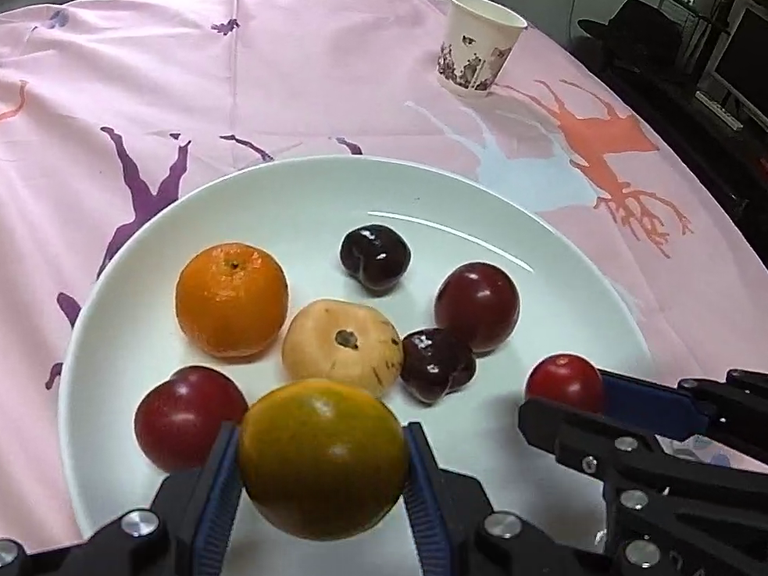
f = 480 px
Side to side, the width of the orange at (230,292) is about 4.4 cm.
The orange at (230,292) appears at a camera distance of 17.8 cm.
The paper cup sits 33.1 cm from the camera.
